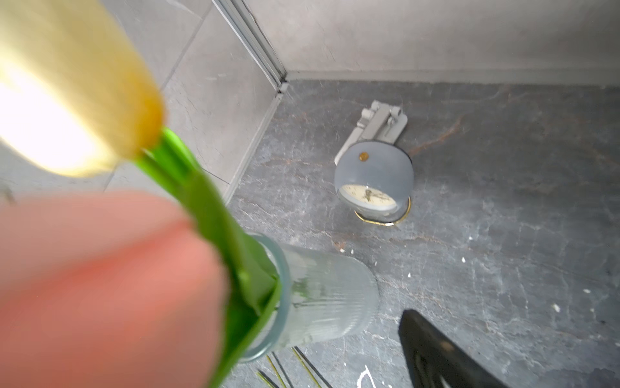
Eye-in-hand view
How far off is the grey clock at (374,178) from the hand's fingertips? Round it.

0.16m

